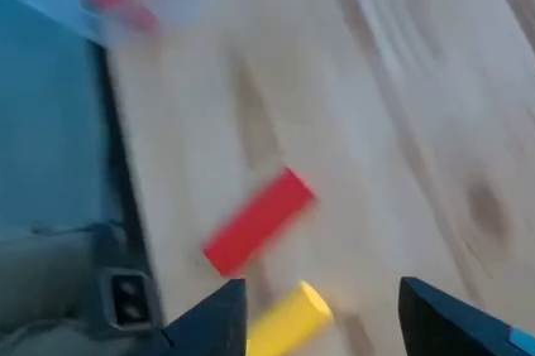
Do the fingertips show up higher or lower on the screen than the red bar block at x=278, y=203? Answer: lower
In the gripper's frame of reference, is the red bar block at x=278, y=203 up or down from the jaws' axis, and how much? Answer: down by 3.3 cm
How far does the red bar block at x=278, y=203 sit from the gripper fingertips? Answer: 18.7 cm
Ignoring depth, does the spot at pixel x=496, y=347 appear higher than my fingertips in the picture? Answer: no
